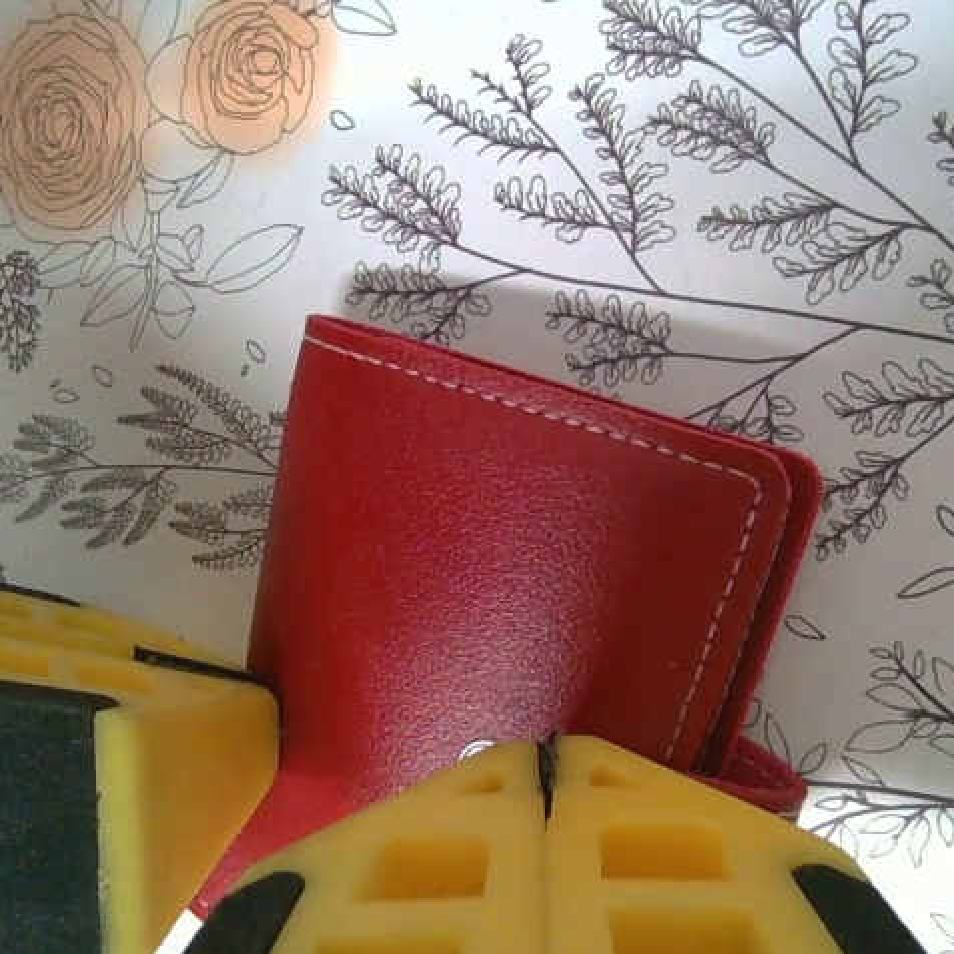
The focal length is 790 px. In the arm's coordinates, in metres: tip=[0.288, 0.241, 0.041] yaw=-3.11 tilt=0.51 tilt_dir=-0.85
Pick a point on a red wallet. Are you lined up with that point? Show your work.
Red wallet: at (510, 556)
Where the gripper would land: (574, 741)
Error right in the picture ≈ -0.008 m
Error up in the picture ≈ 0.025 m
Picture right, in the arm's axes = (cos(yaw), sin(yaw)) = (cos(-3.11), sin(-3.11)) = (-1.000, -0.032)
Picture up, in the arm's axes = (-sin(yaw), cos(yaw)) = (0.032, -1.000)
Move = error right · picture right + error up · picture up = -0.008 · (-1.000, -0.032) + 0.025 · (0.032, -1.000) = (0.009, -0.025) m
Goal = tip + move = (0.288, 0.241) + (0.009, -0.025) = (0.297, 0.216) m
Length of the move = √(0.009² + (-0.025)²) = 0.027 m
Lined up (within 0.02 m)? 0.027 ≥ 0.02, so no
